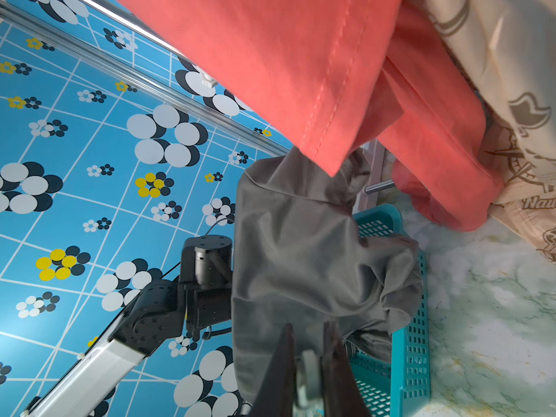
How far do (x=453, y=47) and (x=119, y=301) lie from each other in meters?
0.858

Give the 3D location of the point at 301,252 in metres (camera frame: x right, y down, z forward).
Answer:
(0.025, 0.040, 0.228)

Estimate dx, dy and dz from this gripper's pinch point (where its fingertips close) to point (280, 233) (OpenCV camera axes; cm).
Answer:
(-0.5, -2.5, 14.4)

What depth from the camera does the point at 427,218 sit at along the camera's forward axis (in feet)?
1.150

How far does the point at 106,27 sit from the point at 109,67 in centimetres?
11.9

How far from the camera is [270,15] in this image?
0.231 feet

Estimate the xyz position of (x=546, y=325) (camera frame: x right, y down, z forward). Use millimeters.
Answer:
(264, 108, 207)

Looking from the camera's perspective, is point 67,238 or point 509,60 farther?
point 67,238

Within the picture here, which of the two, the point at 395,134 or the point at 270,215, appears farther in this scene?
the point at 270,215

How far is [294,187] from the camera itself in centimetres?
22.7

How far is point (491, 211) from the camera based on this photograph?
0.274m

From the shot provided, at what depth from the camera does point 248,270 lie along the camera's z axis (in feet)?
0.854

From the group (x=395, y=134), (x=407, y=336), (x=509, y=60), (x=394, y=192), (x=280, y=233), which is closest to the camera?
(x=509, y=60)

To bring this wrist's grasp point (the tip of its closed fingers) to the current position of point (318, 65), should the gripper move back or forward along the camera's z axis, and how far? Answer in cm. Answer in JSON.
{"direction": "back", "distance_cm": 1.9}

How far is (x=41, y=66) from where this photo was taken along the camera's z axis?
0.709 m

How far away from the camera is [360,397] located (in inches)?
2.35

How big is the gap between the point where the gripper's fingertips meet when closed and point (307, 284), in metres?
0.139

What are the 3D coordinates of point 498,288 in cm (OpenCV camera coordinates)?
(25.6, 8.6, 24.8)

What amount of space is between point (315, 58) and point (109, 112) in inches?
34.96

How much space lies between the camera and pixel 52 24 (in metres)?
0.711

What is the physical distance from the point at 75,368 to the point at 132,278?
41.4cm

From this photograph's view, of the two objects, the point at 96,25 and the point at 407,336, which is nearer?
the point at 407,336

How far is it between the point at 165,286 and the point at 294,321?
0.698 ft

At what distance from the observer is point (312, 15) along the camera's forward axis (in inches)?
2.81

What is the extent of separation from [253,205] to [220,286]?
166mm

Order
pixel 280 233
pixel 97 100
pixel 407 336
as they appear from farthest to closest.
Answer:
1. pixel 97 100
2. pixel 407 336
3. pixel 280 233

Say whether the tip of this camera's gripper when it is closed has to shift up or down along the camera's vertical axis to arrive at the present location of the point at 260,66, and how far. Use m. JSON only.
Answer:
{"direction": "up", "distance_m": 0.093}
